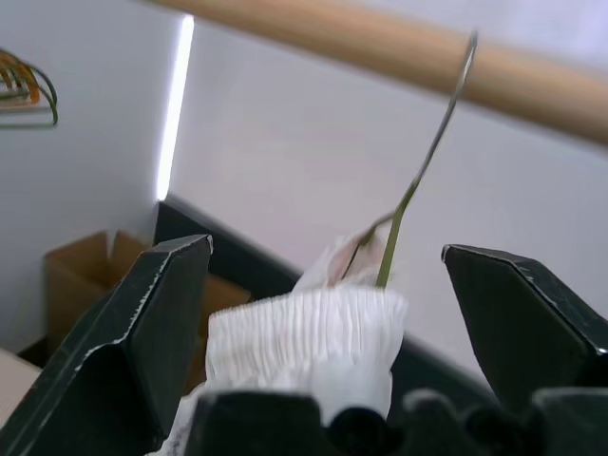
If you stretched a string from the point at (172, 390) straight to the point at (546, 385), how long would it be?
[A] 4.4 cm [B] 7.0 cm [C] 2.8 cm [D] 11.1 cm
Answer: B
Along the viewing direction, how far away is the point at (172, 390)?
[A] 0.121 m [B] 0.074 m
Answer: B
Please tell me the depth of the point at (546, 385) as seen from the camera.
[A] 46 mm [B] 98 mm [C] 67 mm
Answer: C
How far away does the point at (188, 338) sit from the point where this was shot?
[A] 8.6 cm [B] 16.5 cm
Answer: A
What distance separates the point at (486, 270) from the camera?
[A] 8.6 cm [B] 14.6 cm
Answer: A
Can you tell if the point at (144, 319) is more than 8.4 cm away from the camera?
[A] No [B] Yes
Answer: A
